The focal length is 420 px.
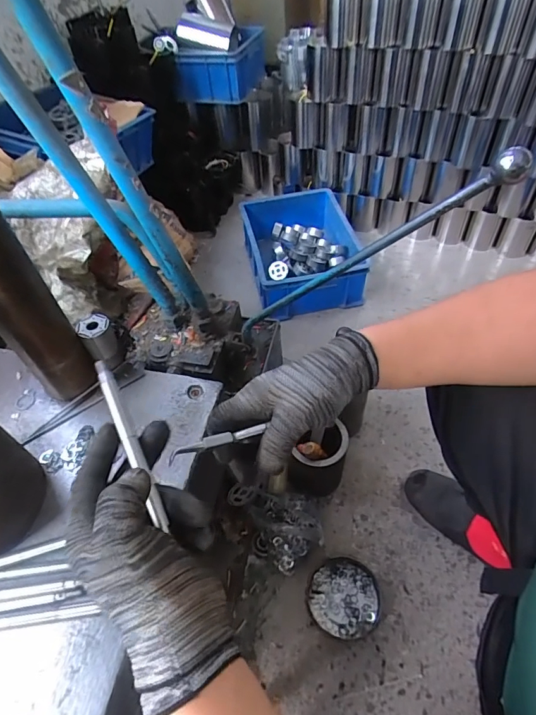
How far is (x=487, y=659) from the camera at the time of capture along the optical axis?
0.41 meters

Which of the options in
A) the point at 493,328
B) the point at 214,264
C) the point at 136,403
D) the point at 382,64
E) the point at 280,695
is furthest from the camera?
the point at 214,264

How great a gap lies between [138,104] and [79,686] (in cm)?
126.9

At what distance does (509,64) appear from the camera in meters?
0.95

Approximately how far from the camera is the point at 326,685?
678 mm

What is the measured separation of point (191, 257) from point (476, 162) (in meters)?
0.88

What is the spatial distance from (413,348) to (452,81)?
97.9cm

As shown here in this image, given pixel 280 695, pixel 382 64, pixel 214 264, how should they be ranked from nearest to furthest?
pixel 280 695 → pixel 382 64 → pixel 214 264

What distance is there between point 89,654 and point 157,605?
18.3cm

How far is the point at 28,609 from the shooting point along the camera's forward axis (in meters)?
0.37

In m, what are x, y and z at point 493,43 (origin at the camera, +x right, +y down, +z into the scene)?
(0.498, -0.693, 0.937)

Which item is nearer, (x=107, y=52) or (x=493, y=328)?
(x=493, y=328)

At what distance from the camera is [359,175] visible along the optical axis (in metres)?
1.29

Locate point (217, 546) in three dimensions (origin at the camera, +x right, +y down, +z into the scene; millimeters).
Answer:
(-93, 349, 785)

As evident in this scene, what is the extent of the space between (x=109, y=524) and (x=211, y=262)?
47.09 inches

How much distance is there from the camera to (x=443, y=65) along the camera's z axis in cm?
101.8

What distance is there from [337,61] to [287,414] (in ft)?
3.72

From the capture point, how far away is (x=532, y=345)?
0.38 metres

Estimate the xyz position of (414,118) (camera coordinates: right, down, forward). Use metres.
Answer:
(0.388, -0.631, 1.119)

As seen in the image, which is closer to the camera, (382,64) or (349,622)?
(349,622)

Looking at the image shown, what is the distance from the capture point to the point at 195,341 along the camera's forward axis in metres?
0.68

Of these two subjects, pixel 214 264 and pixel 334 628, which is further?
pixel 214 264

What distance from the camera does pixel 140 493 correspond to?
26.8cm
